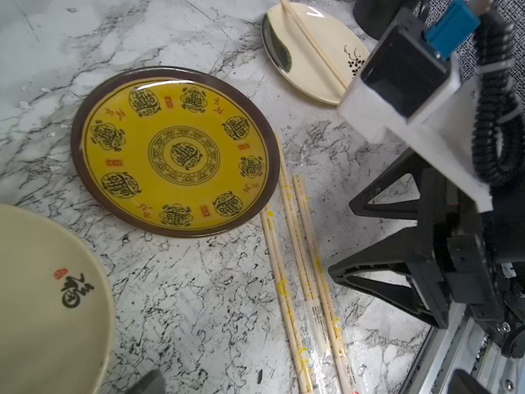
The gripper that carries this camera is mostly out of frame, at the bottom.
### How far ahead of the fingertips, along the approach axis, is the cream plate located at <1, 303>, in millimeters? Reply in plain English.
The forward offset of the cream plate located at <1, 303> from the gripper's fingertips along the tool axis is 57 millimeters.

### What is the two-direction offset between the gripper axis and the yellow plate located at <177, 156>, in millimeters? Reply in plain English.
To center the yellow plate located at <177, 156> on the tool axis, the gripper moves 98 millimeters left and 31 millimeters up.

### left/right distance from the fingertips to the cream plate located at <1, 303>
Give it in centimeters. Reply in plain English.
Taken left-right from the claw, the cream plate located at <1, 303> is located 16.3 centimeters left.

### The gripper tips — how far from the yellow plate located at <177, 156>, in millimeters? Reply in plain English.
The Euclidean distance from the gripper fingertips to the yellow plate located at <177, 156> is 191 millimeters.

